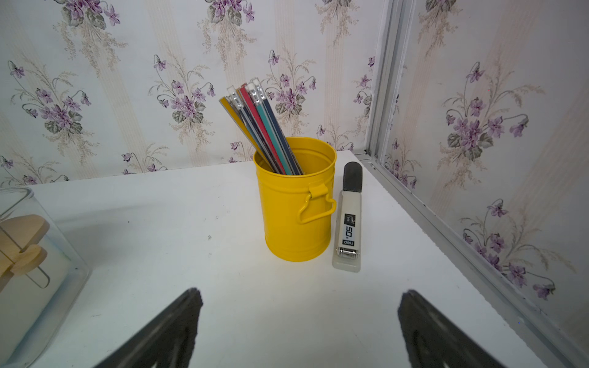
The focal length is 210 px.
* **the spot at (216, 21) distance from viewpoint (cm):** 39
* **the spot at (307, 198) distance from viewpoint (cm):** 21
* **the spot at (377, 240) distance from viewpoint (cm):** 28
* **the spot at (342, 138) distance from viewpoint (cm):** 56
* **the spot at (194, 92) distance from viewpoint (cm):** 44
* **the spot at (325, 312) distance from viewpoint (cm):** 21
